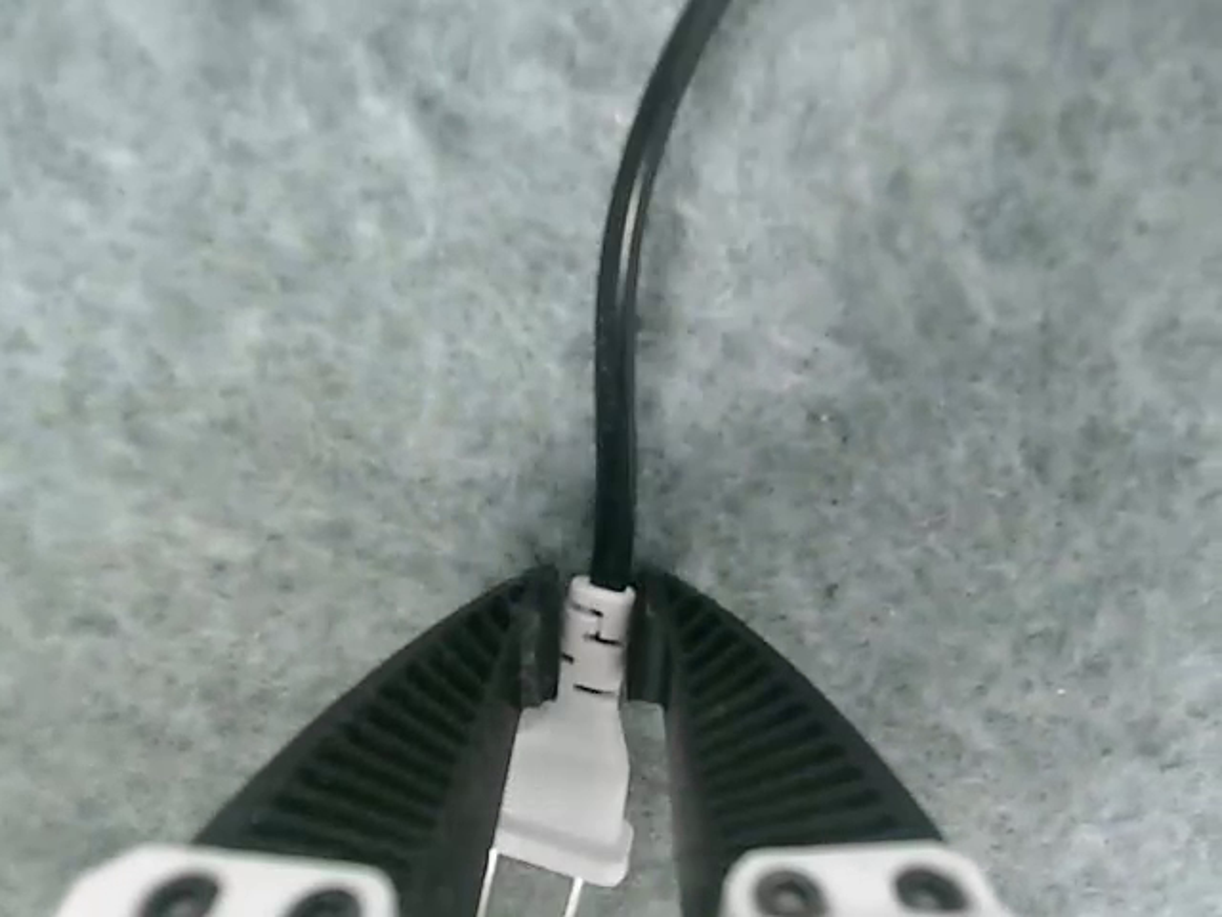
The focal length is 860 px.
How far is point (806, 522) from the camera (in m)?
0.12
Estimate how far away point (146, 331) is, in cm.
10.2
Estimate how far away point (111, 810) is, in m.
0.12
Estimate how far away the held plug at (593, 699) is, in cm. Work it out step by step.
Actual span ≈ 4.2 cm
Edge pixels: (556, 871), (617, 593)
Span in the image = sqrt((617 - 556)^2 + (871 - 593)^2) = 285 px
Distance from the camera = focal length * actual span / span in the image = 860 * 4.2 / 285 = 12.7 cm
